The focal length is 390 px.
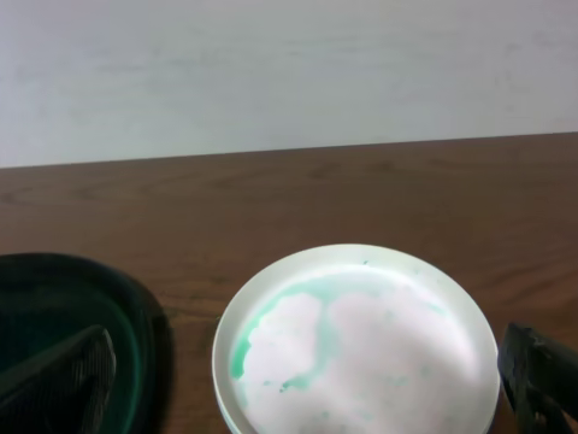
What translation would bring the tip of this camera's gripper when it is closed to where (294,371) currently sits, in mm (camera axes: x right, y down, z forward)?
(2, 73, 176)

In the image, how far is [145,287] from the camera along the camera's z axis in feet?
1.249

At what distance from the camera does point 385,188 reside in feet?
1.642

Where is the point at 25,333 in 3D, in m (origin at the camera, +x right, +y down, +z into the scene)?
(-0.225, 0.100, 0.338)

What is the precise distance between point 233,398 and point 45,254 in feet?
0.888

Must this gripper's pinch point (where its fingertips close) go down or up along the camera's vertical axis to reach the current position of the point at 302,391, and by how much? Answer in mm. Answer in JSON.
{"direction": "down", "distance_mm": 81}

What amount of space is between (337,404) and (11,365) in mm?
257

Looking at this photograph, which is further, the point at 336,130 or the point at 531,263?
the point at 336,130

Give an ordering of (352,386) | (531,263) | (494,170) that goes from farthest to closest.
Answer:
(494,170) > (531,263) > (352,386)

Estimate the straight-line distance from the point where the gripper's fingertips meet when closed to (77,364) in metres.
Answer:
0.048

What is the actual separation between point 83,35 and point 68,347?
0.597m

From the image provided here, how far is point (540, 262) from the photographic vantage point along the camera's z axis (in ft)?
1.161

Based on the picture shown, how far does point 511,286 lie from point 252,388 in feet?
0.769

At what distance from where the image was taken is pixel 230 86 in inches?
22.79

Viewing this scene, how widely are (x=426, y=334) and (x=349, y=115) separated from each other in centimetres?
39.2

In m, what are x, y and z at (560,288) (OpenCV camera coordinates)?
(0.231, 0.061, 0.323)

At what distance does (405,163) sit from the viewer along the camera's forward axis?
55.7 cm

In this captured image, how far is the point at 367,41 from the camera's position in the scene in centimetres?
53.5

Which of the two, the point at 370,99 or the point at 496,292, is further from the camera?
the point at 370,99

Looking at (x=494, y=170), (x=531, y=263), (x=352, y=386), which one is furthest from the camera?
(x=494, y=170)

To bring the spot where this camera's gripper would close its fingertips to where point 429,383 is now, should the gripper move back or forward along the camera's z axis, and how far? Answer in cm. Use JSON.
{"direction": "forward", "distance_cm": 15.7}

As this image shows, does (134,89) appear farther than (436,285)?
Yes

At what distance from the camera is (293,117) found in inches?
23.62

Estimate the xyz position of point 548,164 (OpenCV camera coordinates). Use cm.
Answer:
(34.9, -7.0, 51.2)

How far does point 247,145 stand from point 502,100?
392mm

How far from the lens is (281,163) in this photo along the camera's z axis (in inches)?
23.56

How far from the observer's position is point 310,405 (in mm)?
250
